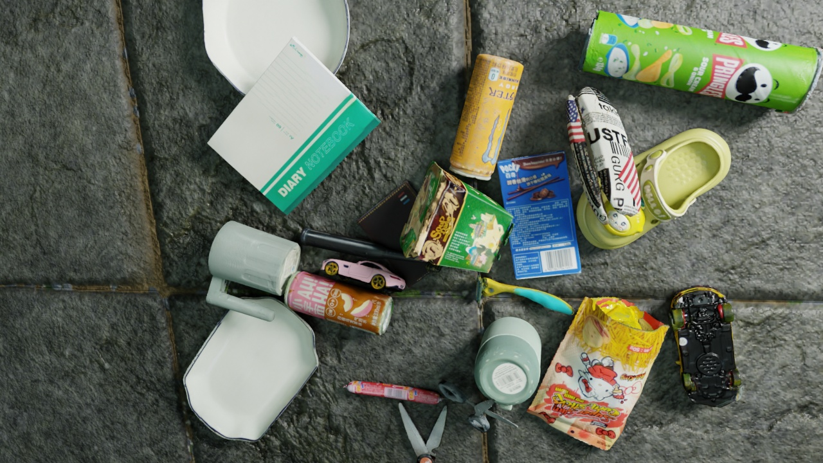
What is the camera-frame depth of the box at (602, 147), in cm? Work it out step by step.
Opposite edges: (583, 88), (622, 216)
Real size across the view: about 15.4 cm
Apparent size = sqrt((622 - 583)^2 + (216 - 88)^2) = 134 px
Focal length: about 590 px
Depth = focal length * real size / apparent size = 590 * 15.4 / 134 = 67.8 cm
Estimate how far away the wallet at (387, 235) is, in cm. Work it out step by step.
Opposite edges: (379, 201), (431, 271)
Real size across the view: about 12.0 cm
Apparent size = sqrt((431 - 379)^2 + (271 - 201)^2) = 87 px
Depth = focal length * real size / apparent size = 590 * 12.0 / 87 = 81.4 cm
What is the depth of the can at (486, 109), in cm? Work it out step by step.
Opposite edges: (501, 57), (468, 177)
Real size across the view: about 15.5 cm
Apparent size = sqrt((501 - 468)^2 + (177 - 57)^2) = 124 px
Depth = focal length * real size / apparent size = 590 * 15.5 / 124 = 73.8 cm
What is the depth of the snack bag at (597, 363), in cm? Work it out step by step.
Opposite edges: (634, 303), (568, 435)
Real size across the view: about 19.3 cm
Apparent size = sqrt((634 - 568)^2 + (435 - 303)^2) = 148 px
Depth = focal length * real size / apparent size = 590 * 19.3 / 148 = 76.9 cm
